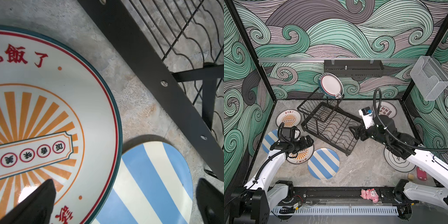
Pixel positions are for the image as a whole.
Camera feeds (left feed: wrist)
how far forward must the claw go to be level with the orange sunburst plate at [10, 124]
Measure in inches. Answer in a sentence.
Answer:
The gripper's remaining advance to be level with the orange sunburst plate at [10, 124] is 2.1 inches.
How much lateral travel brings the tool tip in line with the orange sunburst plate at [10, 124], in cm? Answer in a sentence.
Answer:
To be in line with the orange sunburst plate at [10, 124], the fingertips should slide 10.6 centimeters to the left.
